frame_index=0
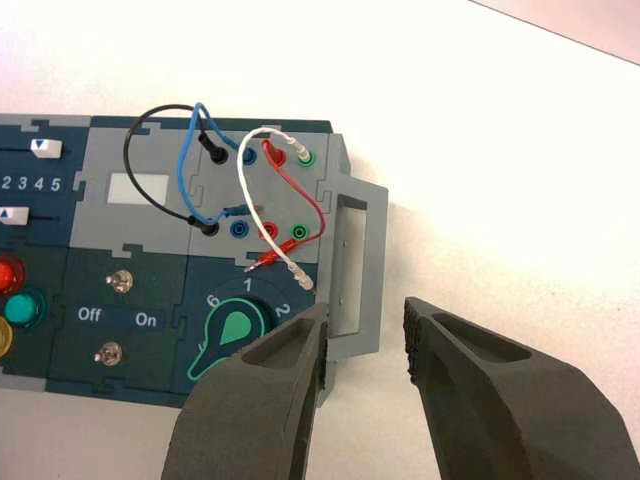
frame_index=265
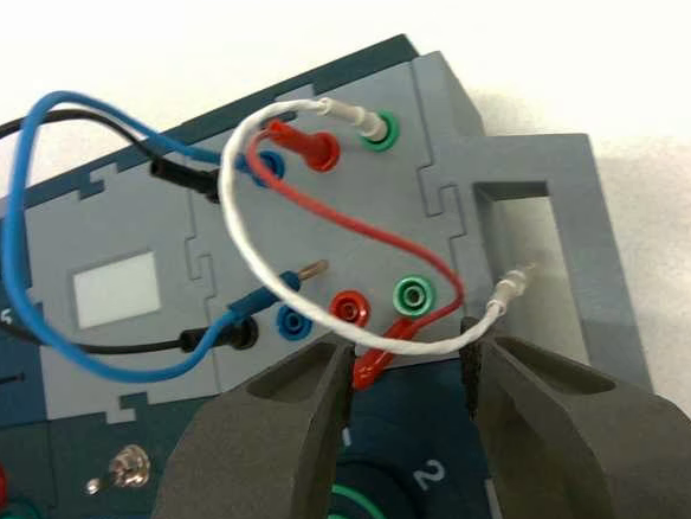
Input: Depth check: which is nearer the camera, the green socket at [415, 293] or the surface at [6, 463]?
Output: the green socket at [415, 293]
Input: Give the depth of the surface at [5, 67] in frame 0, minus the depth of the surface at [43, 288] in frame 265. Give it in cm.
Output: 24.5 centimetres
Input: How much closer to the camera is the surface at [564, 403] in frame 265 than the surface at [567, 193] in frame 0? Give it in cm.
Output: 28.0 centimetres
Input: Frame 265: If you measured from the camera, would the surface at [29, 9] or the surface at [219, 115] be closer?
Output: the surface at [219, 115]
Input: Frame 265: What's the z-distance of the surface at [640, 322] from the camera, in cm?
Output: 20.6 centimetres
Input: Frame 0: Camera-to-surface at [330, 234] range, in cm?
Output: 30.5 centimetres
